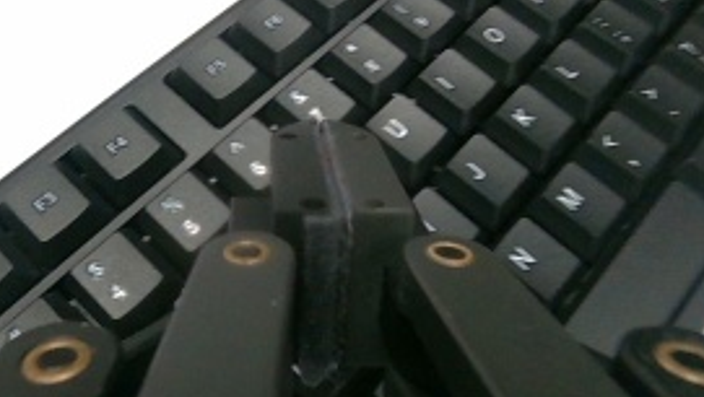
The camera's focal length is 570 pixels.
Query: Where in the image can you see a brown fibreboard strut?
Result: No brown fibreboard strut in view.
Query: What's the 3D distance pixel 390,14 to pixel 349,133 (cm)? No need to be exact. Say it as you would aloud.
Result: Five centimetres.
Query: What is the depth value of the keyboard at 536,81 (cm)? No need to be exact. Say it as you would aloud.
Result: Fourteen centimetres.
